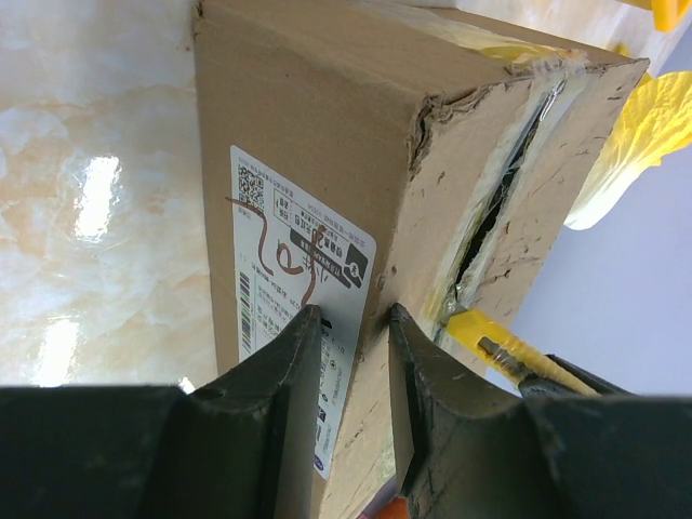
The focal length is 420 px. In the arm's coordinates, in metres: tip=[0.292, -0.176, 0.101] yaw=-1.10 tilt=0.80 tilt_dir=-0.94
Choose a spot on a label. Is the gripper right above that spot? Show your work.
Label: at (301, 254)
Going straight down, the gripper lands at: (354, 314)
Offset right in the image ≈ -0.006 m
Offset up in the image ≈ 0.021 m
Image right, in the arm's axes = (cos(yaw), sin(yaw)) = (cos(-1.10), sin(-1.10)) = (0.454, -0.891)
Image up, in the arm's axes = (-sin(yaw), cos(yaw)) = (0.891, 0.454)
Move = offset right × image right + offset up × image up = -0.006 × (0.454, -0.891) + 0.021 × (0.891, 0.454) = (0.016, 0.015) m
Target = tip + move = (0.292, -0.176) + (0.016, 0.015) = (0.308, -0.161) m
Distance to move = √(0.016² + 0.015²) = 0.022 m
Lined up (within 0.02 m)? 0.022 ≥ 0.02, so no
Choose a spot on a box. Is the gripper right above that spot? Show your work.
Box: at (381, 157)
Going straight down, the gripper lands at: (354, 314)
Offset right in the image ≈ 0.002 m
Offset up in the image ≈ 0.065 m
Image right, in the arm's axes = (cos(yaw), sin(yaw)) = (cos(-1.10), sin(-1.10)) = (0.454, -0.891)
Image up, in the arm's axes = (-sin(yaw), cos(yaw)) = (0.891, 0.454)
Move = offset right × image right + offset up × image up = 0.002 × (0.454, -0.891) + 0.065 × (0.891, 0.454) = (0.059, 0.028) m
Target = tip + move = (0.292, -0.176) + (0.059, 0.028) = (0.351, -0.148) m
Distance to move = √(0.059² + 0.028²) = 0.065 m
Lined up (within 0.02 m)? 0.065 ≥ 0.02, so no
